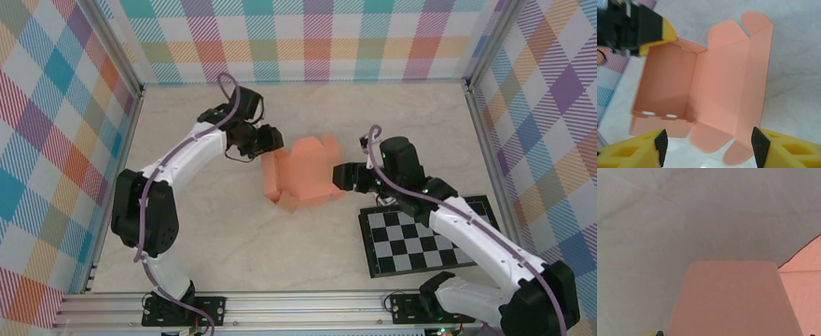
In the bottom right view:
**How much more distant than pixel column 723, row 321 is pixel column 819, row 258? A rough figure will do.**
57 mm

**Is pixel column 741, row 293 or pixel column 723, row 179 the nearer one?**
Pixel column 741, row 293

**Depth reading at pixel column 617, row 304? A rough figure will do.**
211 mm

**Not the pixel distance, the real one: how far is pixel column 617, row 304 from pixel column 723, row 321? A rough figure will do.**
132 mm

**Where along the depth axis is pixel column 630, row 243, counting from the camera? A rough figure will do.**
207 mm

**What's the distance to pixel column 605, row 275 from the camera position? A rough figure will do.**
205 mm

